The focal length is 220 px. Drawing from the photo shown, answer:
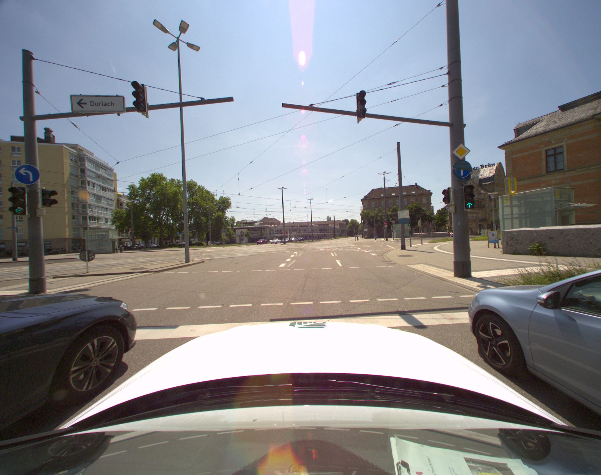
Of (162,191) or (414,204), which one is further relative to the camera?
(414,204)

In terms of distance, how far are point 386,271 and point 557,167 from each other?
105 ft

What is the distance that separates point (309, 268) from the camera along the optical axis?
1126 centimetres

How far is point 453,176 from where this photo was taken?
7969 millimetres

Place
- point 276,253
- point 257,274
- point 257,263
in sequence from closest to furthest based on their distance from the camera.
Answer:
point 257,274 < point 257,263 < point 276,253

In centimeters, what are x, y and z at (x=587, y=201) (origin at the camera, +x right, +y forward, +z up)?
(2627, 2086, 316)

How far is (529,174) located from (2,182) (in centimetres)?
8703

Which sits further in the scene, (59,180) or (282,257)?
(59,180)

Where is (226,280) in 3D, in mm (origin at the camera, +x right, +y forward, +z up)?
(-2909, 8391, -1643)

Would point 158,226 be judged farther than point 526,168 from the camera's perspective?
Yes

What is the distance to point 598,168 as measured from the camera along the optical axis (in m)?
20.2

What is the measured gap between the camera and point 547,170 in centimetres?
2324

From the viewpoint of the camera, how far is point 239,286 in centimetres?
733

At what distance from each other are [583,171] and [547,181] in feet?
7.89

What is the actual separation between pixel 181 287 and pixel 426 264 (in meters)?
11.0

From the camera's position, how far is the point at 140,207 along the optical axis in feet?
180

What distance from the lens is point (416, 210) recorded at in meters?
73.9

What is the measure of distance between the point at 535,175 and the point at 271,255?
28.9 meters

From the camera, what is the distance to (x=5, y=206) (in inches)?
1765

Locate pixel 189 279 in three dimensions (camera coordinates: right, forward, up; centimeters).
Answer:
(-456, 893, -169)

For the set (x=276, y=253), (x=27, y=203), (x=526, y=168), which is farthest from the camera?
(x=27, y=203)

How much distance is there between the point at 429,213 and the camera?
7341 cm

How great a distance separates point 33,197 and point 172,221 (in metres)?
28.0
